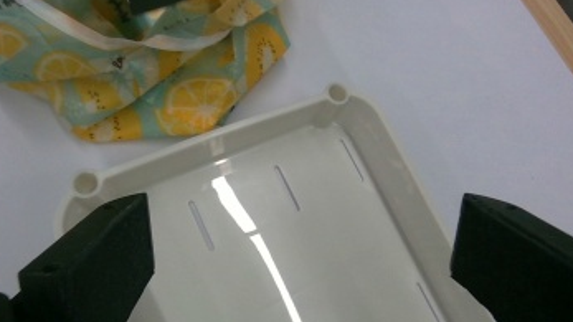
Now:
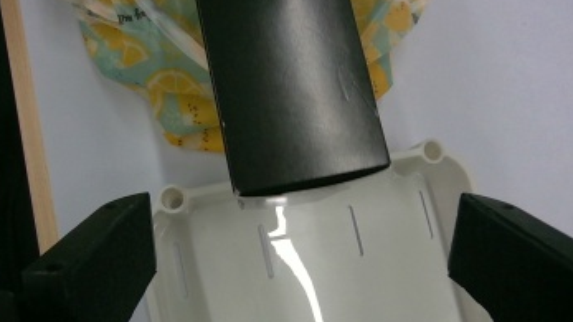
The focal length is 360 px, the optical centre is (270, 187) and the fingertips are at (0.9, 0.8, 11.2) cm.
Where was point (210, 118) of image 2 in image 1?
[113, 100]
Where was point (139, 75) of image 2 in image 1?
[24, 65]
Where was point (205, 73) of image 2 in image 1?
[91, 48]
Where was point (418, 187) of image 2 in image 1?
[338, 136]
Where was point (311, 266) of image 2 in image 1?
[250, 229]
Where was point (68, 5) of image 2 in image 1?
out of view
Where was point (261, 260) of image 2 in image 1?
[197, 233]
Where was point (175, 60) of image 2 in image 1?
[56, 41]
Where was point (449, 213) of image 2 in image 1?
[373, 152]
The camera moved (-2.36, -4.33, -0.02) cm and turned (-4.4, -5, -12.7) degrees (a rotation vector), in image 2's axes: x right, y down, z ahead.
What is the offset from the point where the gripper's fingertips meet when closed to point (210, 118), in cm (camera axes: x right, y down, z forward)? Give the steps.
Same point in image 1: (113, 100)
Lens distortion: small
With the camera's turn undone = (113, 100) rotated by (4.4, 5, 12.7) degrees = (171, 44)
Shift in y = 44 - 118 = -74 px
Pixels from centre = 44 - 187 = -143 px
Depth = (focal length × move down - pixels from centre × move ahead) / shift = (360 × (-4.33) - (-143) × (-0.02)) / (-74) = (-1558.8 - 2.86) / (-74) = -1561.66 / (-74) = 21.1 cm
Right of the camera = (x - centre x) × depth / focal length = (210 - 270) × 21.1 / 360 = -3.5 cm
Down from the camera = (y - centre y) × depth / focal length = (118 - 187) × 21.1 / 360 = -4.0 cm
Offset = (right, down, depth) - fingertips = (-3.5, -4.0, 21.1) - (0.9, 0.8, 11.2) = (-4.4, -4.8, 9.9) cm
If I closed now, would that point be between the fingertips? no
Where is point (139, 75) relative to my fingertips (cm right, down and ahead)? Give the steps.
Same point in image 1: (24, 65)
Lens distortion: small
With the camera's turn undone = (24, 65) rotated by (4.4, 5, 12.7) degrees = (95, -7)
Shift in y = -7 - 75 = -82 px
Pixels from centre = -7 - 187 = -194 px
Depth = (focal length × move down - pixels from centre × move ahead) / shift = (360 × (-4.33) - (-194) × (-0.02)) / (-82) = (-1558.8 - 3.88) / (-82) = -1562.68 / (-82) = 19.1 cm
Right of the camera = (x - centre x) × depth / focal length = (139 - 270) × 19.1 / 360 = -7.0 cm
Down from the camera = (y - centre y) × depth / focal length = (75 - 187) × 19.1 / 360 = -5.9 cm
Offset = (right, down, depth) - fingertips = (-7.0, -5.9, 19.1) - (0.9, 0.8, 11.2) = (-7.9, -6.7, 7.9) cm
If I closed now, would that point be between the fingertips? no
